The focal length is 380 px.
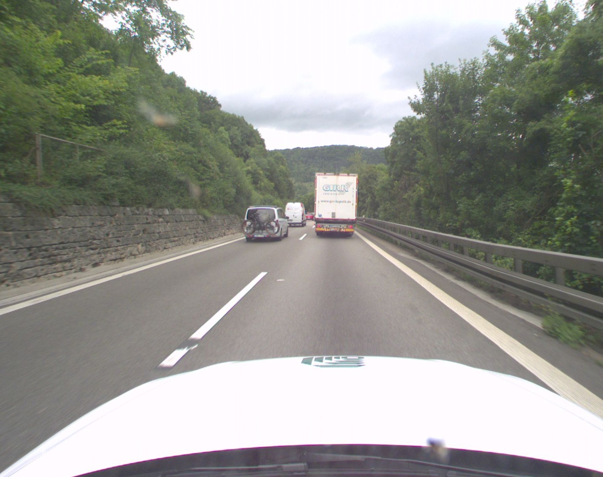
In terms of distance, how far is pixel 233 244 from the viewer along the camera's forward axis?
62.7 feet

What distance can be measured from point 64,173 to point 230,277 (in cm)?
562

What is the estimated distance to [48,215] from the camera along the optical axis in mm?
9644

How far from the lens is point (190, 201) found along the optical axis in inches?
791

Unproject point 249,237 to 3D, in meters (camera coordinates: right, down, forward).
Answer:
(-2.38, -0.06, 18.45)

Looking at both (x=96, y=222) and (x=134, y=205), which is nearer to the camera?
(x=96, y=222)

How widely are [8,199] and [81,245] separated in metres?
2.23

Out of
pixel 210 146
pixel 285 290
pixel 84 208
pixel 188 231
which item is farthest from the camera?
pixel 210 146

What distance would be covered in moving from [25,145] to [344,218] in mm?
15394

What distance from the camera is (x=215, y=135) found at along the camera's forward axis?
1240 inches

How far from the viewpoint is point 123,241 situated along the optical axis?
12508 millimetres

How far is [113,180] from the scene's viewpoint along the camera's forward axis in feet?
40.9

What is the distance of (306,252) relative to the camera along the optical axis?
14.7 metres

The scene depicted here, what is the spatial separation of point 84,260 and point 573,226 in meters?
13.9

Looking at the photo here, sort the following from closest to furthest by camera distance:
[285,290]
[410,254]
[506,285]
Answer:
[506,285], [285,290], [410,254]

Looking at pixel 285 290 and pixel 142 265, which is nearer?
pixel 285 290

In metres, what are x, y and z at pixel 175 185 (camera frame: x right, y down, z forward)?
(-5.92, -2.52, 18.59)

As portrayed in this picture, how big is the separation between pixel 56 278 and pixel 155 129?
1033 cm

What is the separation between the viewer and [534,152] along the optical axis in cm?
1726

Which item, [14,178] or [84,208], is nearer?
[14,178]

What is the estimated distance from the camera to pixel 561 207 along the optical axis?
11398 mm

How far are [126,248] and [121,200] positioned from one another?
1726 mm

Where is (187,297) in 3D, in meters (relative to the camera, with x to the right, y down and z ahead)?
(-1.99, 1.02, 7.10)
